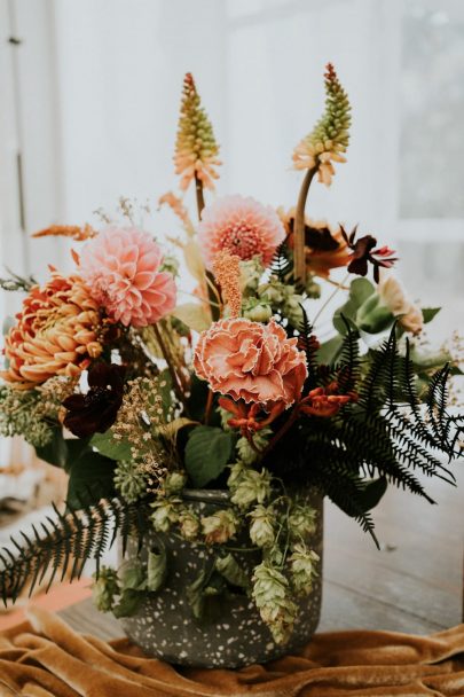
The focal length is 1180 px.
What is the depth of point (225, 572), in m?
0.869
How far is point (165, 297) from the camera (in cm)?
86.2
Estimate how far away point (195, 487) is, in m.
0.886
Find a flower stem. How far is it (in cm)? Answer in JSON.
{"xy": [209, 274], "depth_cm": 94.1}
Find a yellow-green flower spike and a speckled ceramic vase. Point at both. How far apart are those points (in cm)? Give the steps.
Yellow-green flower spike: at (327, 133), depth ≈ 89.0 cm
Speckled ceramic vase: at (235, 613), depth ≈ 89.7 cm
Gap in the image plane ≈ 37.1 cm
Depth gap = 89.7 - 89.0 = 0.7 cm
Total distance = sqrt(gap in the image plane^2 + depth gap^2) = sqrt(37.1^2 + 0.7^2) = 37.1 cm
